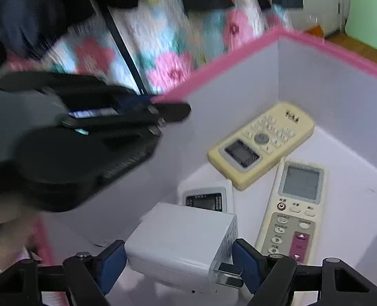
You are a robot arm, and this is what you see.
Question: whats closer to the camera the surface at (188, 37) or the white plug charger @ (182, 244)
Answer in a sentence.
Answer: Checking the surface at (188, 37) against the white plug charger @ (182, 244), the one with less depth is the white plug charger @ (182, 244).

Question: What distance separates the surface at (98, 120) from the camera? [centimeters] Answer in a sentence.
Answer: The range from the camera to the surface at (98, 120) is 13.9 cm.

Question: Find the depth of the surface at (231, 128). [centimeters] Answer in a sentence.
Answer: The surface at (231, 128) appears at a camera distance of 28.2 cm.

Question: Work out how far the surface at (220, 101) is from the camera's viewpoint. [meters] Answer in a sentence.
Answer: The depth of the surface at (220, 101) is 0.246 m.

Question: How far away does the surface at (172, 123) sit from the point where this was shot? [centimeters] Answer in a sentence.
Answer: From the lens, the surface at (172, 123) is about 20.5 cm away.

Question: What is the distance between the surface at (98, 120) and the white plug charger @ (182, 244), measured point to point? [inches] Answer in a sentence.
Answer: The segment joining the surface at (98, 120) and the white plug charger @ (182, 244) has a length of 3.2 in.

